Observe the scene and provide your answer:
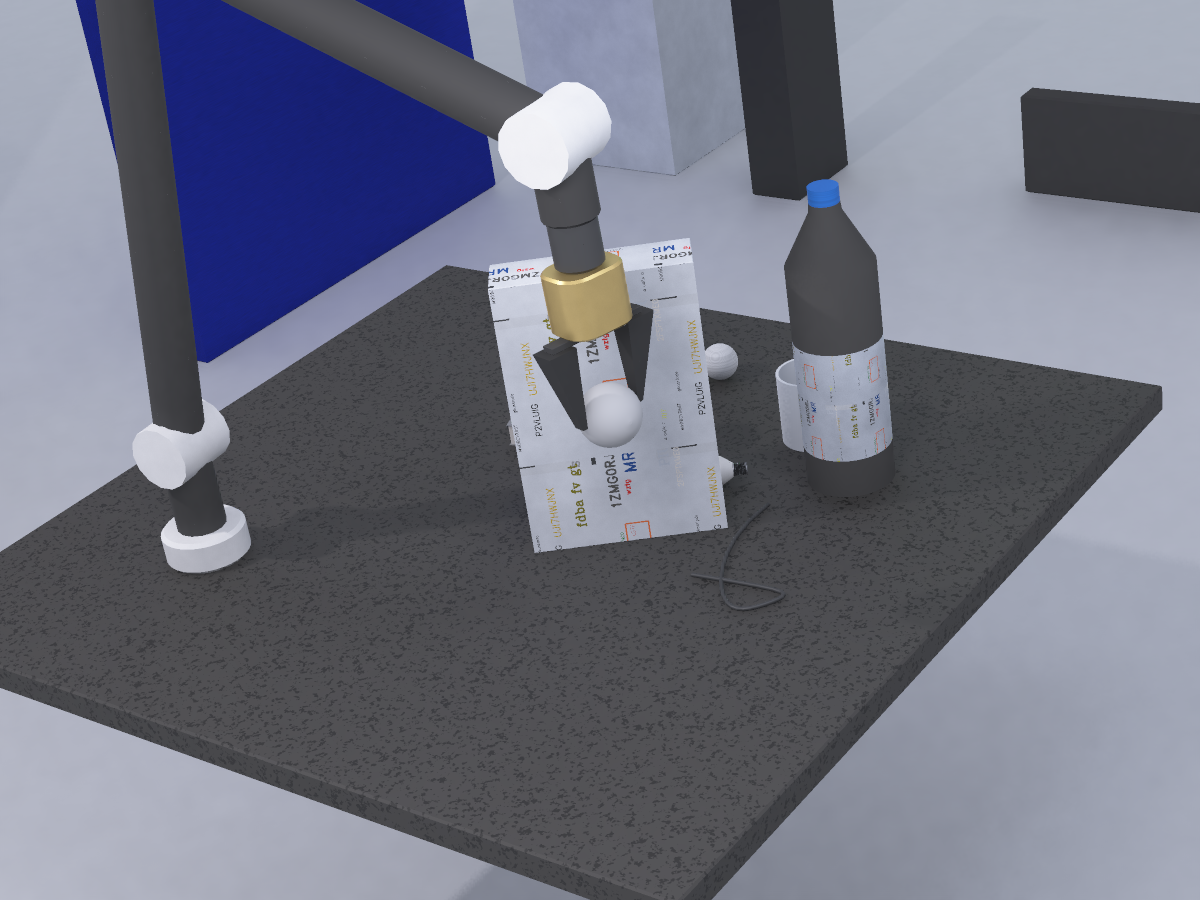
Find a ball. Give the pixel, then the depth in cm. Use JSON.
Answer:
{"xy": [721, 361], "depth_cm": 245.6}

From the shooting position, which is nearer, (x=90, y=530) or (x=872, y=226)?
(x=90, y=530)

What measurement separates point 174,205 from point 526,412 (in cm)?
37.8

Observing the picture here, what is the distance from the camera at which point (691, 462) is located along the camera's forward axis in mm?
2163

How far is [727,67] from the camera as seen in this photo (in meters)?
4.83

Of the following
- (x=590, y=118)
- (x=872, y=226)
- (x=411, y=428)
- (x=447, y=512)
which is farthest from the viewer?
(x=872, y=226)

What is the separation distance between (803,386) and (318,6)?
0.61 metres

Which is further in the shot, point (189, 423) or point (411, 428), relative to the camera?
point (411, 428)

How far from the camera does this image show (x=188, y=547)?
224.8 cm

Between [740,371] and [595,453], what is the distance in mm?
382

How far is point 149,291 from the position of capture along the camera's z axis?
212.0cm

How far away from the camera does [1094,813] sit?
272.9cm

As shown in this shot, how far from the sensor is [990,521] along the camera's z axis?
7.027ft

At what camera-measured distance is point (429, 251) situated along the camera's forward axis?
4.57 metres

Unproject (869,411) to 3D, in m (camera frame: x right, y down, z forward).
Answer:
(0.260, -0.037, 2.180)

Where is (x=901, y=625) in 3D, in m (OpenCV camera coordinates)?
(0.268, 0.156, 2.008)

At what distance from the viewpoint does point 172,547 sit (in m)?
2.25

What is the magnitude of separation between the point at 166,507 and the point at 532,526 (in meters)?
0.45
